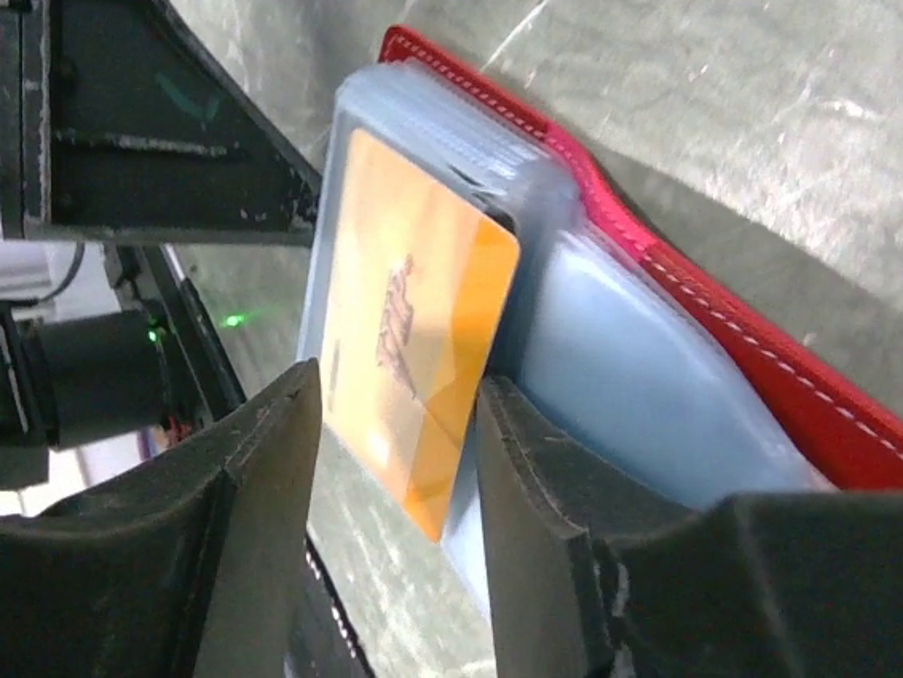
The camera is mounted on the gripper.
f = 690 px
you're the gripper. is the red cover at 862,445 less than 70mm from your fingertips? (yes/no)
no

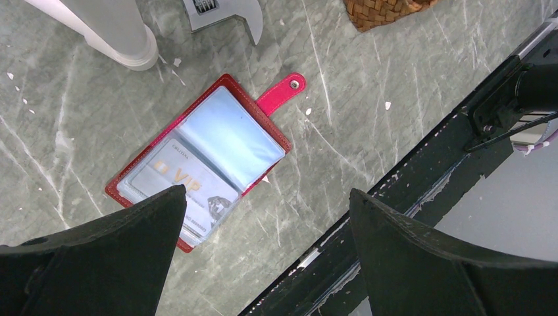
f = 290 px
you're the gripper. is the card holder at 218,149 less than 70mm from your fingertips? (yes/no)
no

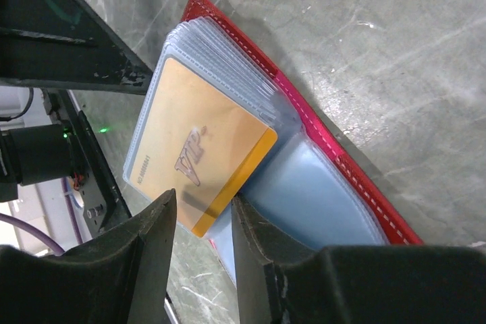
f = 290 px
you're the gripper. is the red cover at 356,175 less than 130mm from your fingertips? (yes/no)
yes

